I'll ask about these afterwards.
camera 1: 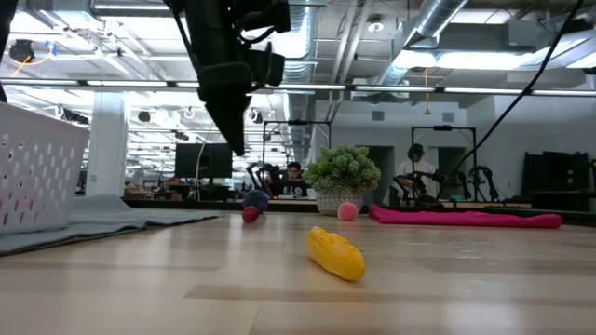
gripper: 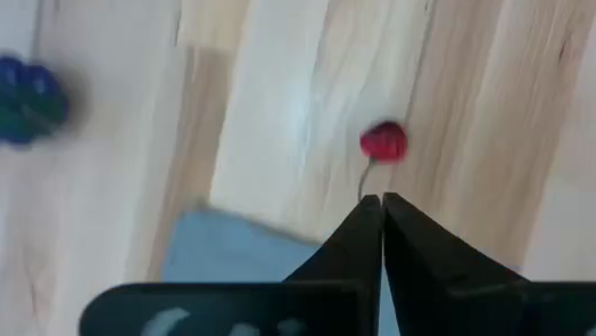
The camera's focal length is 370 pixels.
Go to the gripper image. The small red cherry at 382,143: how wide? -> 0.025 metres
